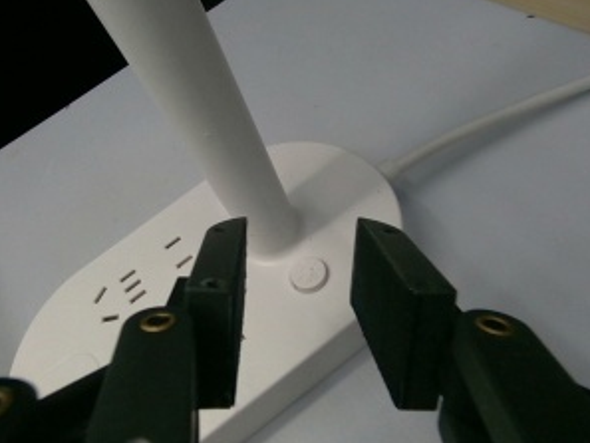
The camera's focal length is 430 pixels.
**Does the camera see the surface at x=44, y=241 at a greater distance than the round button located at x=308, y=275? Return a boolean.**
true

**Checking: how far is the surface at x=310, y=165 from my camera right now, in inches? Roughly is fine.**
8 inches.

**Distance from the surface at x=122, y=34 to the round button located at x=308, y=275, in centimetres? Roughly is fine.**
Straight line: 10 centimetres.

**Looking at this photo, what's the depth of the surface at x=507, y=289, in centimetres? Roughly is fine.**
Looks like 18 centimetres.

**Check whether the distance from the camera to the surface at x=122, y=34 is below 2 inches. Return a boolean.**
false

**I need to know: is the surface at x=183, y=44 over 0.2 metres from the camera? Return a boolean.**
false

